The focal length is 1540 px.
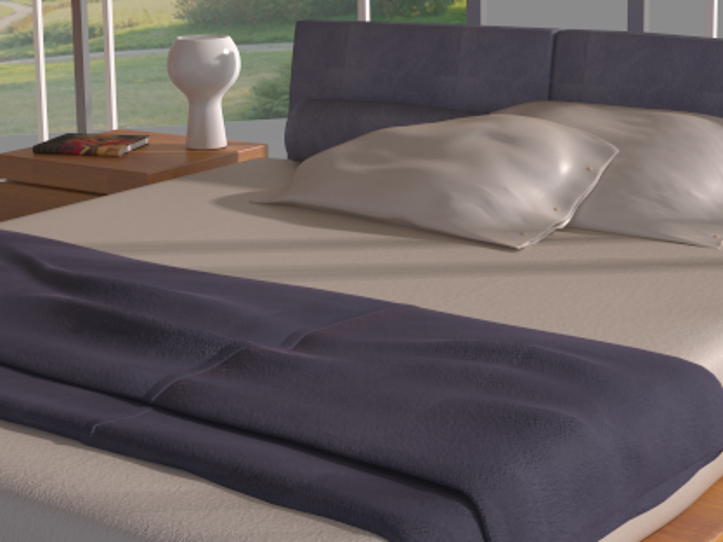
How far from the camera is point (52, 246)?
10.9ft

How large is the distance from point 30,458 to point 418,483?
0.55 m

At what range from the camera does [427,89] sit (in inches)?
168

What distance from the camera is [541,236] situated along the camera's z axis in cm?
344

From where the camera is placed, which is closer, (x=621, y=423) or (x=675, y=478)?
(x=621, y=423)

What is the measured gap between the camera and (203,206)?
3821 millimetres

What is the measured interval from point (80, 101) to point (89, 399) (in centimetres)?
349

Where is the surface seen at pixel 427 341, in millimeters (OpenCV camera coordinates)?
(106, 116, 2581)

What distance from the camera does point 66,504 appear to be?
2042 mm

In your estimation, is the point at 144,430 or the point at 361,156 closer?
the point at 144,430

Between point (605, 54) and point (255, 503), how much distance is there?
2253mm

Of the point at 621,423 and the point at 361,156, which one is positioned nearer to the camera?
the point at 621,423

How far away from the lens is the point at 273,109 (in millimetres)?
24047

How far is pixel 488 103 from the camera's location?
4169mm

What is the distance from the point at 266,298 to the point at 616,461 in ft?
2.78

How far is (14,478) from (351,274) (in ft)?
3.87

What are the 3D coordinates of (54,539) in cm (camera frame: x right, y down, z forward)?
(-40, 35, 202)

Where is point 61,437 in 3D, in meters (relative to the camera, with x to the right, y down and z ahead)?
(-0.44, 0.25, 2.26)

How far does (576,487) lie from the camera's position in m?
2.20

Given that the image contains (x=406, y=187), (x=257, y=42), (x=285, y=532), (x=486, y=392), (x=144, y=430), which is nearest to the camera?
(x=285, y=532)

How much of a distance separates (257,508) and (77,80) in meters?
3.92

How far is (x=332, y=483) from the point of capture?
2.04 metres

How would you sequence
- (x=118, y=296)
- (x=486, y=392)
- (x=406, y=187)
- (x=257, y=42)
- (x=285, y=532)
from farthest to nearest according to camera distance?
(x=257, y=42), (x=406, y=187), (x=118, y=296), (x=486, y=392), (x=285, y=532)
